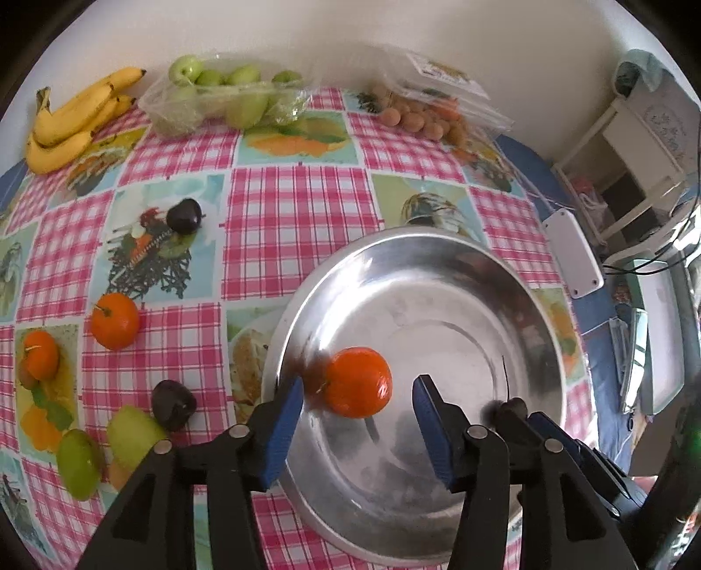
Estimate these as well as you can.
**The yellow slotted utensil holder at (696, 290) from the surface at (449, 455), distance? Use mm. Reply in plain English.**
I can't answer that: there isn't a yellow slotted utensil holder in the photo.

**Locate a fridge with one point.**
This photo doesn't show any fridge.

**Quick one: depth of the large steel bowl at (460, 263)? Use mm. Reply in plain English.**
Estimated at 202 millimetres.

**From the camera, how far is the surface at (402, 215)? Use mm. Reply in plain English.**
The camera is 227 millimetres from the surface at (402, 215).

